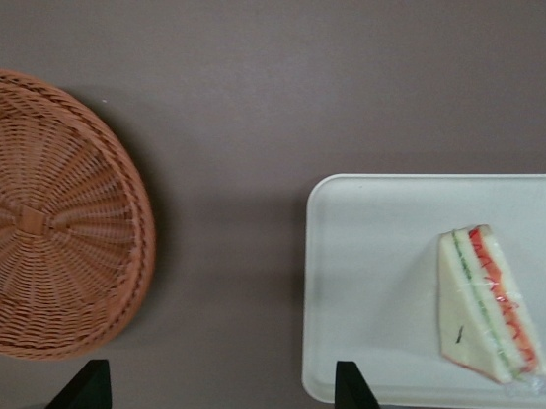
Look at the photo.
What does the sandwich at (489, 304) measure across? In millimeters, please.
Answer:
~85 millimeters
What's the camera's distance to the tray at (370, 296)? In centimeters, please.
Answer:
~41.6 centimeters
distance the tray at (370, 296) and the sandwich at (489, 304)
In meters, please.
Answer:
~0.112 meters
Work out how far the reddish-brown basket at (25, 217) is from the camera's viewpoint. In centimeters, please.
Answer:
~41.4 centimeters
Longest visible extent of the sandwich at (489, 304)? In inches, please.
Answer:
~5.7 inches
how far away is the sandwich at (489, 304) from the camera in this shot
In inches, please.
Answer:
~13.5 inches
